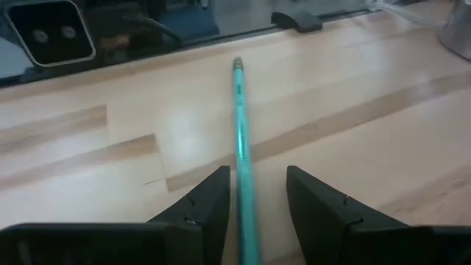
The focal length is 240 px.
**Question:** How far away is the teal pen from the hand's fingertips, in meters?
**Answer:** ~0.031 m

